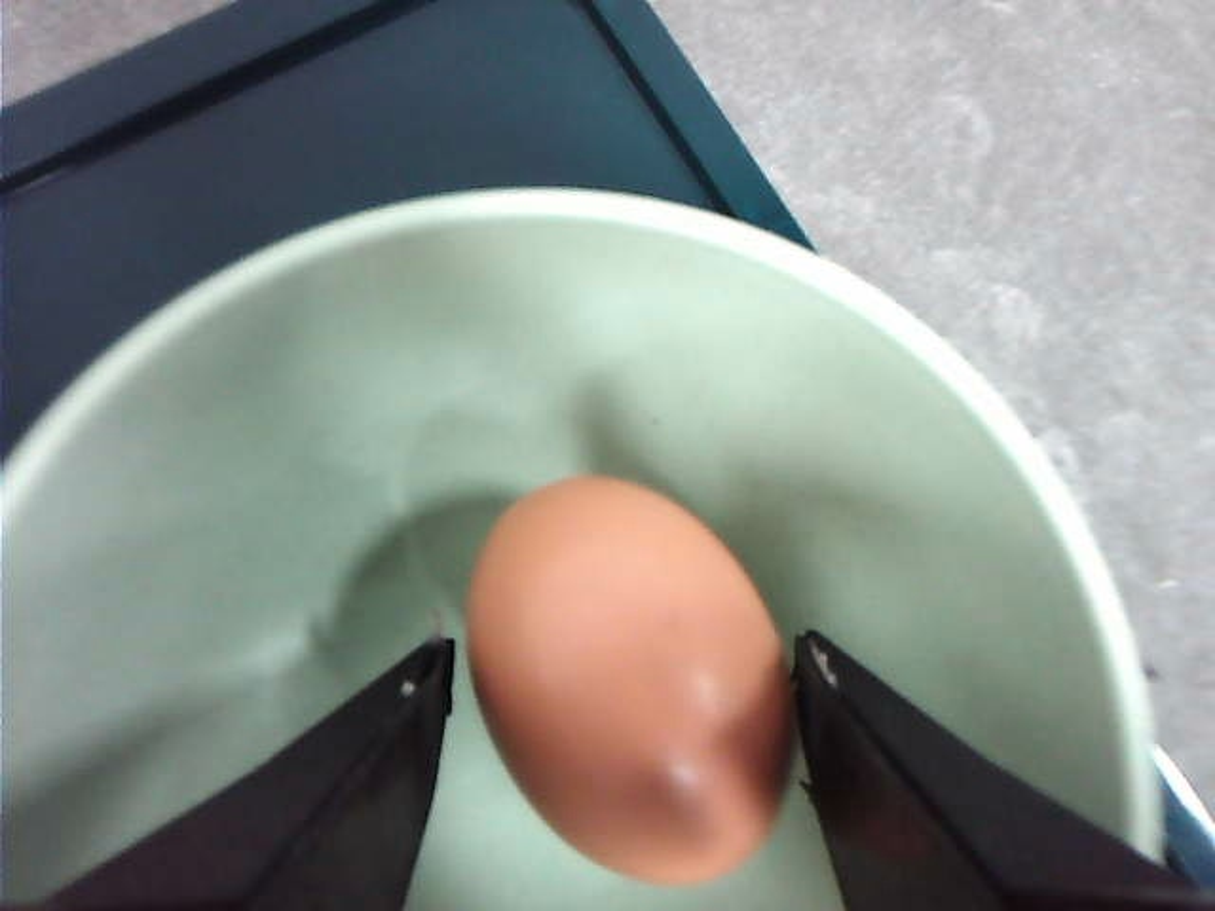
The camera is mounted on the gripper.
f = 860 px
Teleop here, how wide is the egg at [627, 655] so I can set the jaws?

roughly 1.6 inches

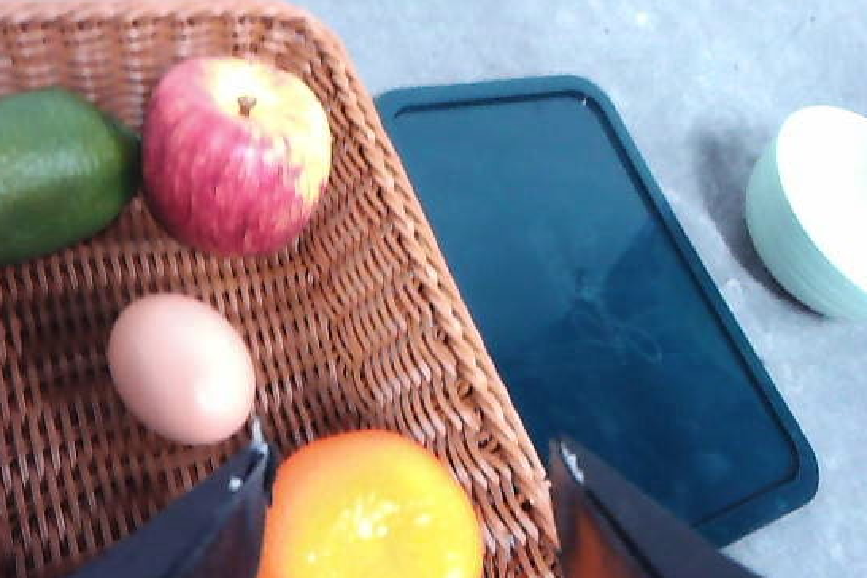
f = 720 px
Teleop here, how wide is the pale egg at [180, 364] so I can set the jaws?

roughly 2.3 inches

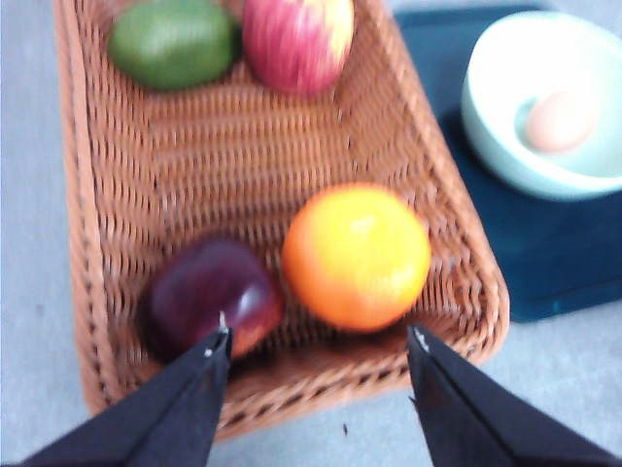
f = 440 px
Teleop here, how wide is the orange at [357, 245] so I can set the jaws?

roughly 2.9 inches

